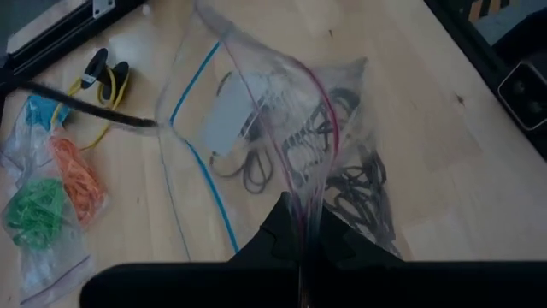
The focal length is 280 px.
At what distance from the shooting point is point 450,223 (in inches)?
8.61

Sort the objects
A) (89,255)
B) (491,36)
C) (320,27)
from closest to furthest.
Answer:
(491,36), (320,27), (89,255)

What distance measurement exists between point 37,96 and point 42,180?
19.2 cm

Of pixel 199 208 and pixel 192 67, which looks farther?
pixel 192 67

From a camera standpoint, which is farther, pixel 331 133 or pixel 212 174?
pixel 212 174

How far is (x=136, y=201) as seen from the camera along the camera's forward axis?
0.347 meters

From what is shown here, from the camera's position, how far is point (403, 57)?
0.275 meters

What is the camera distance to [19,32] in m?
0.625

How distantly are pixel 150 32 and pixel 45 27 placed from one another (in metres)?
0.316

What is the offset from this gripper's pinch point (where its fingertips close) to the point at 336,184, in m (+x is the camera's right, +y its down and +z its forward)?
(0.046, 0.007, 0.149)

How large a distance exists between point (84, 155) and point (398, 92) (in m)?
0.436

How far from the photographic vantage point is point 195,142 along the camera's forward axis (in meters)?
0.340

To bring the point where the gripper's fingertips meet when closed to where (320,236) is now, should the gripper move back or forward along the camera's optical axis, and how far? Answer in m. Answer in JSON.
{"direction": "back", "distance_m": 0.036}

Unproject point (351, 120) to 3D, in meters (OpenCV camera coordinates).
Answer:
(0.075, -0.036, 0.273)

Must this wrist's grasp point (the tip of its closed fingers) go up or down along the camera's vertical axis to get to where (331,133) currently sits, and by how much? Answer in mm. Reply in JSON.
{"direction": "up", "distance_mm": 41}

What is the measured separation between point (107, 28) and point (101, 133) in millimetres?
223

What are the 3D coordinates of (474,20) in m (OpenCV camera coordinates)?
(0.189, -0.129, 0.259)

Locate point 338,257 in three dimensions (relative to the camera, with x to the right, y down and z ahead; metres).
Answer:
(0.014, 0.022, 0.062)

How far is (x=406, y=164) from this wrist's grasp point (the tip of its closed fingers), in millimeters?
171

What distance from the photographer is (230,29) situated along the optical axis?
1.238ft

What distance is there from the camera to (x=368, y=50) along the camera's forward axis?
29.1 centimetres

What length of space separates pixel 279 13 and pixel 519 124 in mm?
280

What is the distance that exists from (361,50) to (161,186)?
28.0 cm

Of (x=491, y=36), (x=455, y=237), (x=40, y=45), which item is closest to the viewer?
(x=455, y=237)

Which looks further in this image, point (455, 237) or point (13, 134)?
point (13, 134)

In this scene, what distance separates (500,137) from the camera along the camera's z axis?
0.224 m

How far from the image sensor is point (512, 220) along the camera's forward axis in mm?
205
